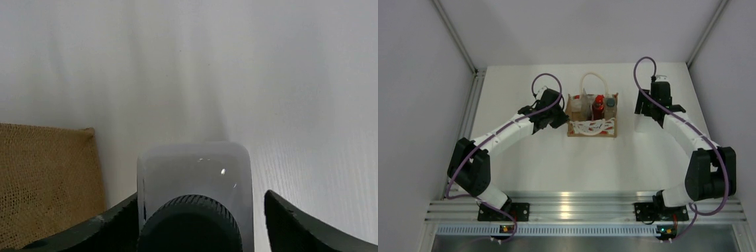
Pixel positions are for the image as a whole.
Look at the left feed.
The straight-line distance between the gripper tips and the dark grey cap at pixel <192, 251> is 3 in.
